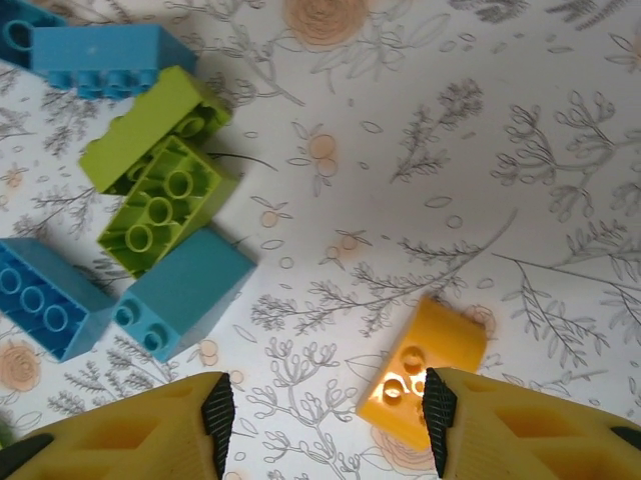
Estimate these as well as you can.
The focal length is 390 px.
For the green brick at [183, 187] to get to the blue brick at [47, 297], it must be dragged across the image to the left.
The way the blue brick at [47, 297] must go, vertically in the frame, to land at the green brick at [183, 187] is up.
